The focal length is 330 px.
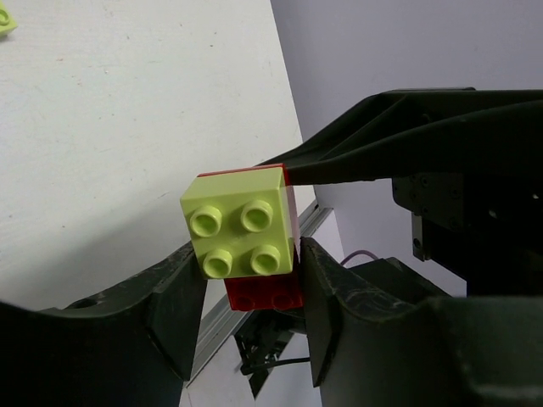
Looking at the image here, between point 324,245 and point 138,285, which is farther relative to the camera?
point 324,245

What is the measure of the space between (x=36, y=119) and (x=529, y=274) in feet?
1.041

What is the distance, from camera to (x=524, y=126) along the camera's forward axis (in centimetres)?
8.9

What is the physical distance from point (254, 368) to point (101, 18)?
44.8 centimetres

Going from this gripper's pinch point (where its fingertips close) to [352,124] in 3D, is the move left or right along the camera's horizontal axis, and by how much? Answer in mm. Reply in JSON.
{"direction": "right", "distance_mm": 48}

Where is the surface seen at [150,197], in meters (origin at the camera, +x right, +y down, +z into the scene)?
(-0.118, -0.009, 0.342)

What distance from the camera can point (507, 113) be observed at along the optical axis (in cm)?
9.1

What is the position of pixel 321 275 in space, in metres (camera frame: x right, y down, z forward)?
(0.016, 0.020, 0.096)

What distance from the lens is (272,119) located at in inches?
21.51

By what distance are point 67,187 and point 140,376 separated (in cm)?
24.8

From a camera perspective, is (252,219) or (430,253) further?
(430,253)

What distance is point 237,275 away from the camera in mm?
119

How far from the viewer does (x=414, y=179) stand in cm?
16.0

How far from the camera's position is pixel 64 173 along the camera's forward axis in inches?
10.66

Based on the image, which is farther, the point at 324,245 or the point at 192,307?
the point at 324,245

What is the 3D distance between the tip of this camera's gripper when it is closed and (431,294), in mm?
91

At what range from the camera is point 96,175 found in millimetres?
294

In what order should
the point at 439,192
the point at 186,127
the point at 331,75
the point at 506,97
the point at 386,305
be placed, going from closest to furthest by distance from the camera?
the point at 386,305 → the point at 506,97 → the point at 439,192 → the point at 186,127 → the point at 331,75

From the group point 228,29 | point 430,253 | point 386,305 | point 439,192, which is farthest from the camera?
point 228,29

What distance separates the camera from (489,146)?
0.319 ft

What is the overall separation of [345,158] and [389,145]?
1.7 cm

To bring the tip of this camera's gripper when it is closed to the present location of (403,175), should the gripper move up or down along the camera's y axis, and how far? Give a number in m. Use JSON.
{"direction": "up", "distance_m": 0.028}

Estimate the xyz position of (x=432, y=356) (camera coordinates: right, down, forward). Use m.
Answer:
(0.019, 0.017, 0.037)

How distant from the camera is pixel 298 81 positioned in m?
0.645

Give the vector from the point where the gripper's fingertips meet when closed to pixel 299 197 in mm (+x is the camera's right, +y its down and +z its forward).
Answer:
(71, -33, 475)

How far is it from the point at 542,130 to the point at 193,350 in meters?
0.128
